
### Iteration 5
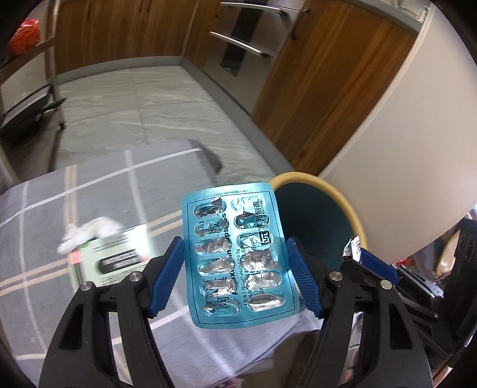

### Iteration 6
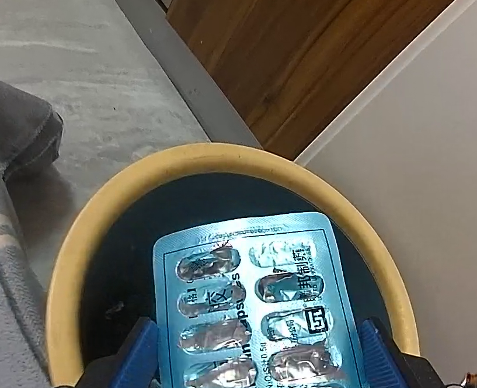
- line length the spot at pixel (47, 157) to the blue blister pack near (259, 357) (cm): 38.3
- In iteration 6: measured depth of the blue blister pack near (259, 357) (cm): 10.3
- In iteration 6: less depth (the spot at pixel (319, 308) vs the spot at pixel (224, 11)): spot at pixel (319, 308)
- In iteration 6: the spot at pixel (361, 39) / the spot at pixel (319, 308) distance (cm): 36.5
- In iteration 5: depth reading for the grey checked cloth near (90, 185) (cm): 23.6
